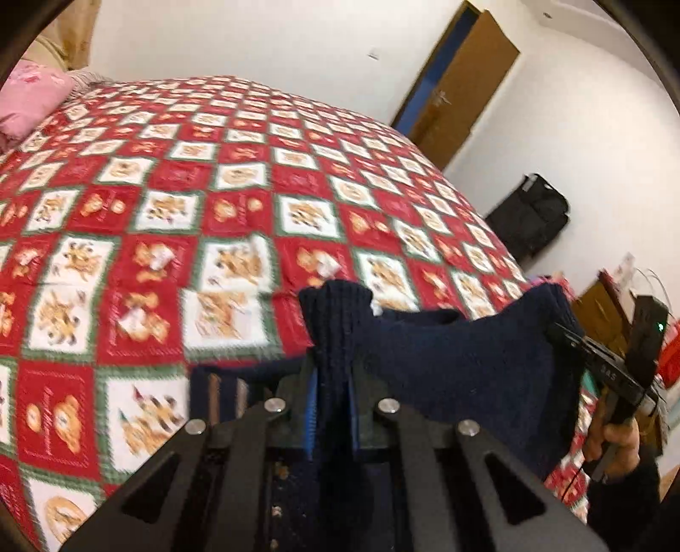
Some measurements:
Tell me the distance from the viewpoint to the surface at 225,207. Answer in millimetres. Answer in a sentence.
The depth of the surface at 225,207 is 305 mm.
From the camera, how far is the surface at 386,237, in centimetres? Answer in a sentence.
From where the picture was taken, the surface at 386,237 is about 38.8 cm away.
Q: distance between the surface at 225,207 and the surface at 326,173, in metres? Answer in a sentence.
The distance of the surface at 225,207 from the surface at 326,173 is about 0.217 m.
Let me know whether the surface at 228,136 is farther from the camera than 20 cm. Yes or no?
Yes.
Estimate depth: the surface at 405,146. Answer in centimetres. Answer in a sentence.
In this image, the depth of the surface at 405,146 is roughly 83.6 cm.
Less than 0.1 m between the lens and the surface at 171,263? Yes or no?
No.
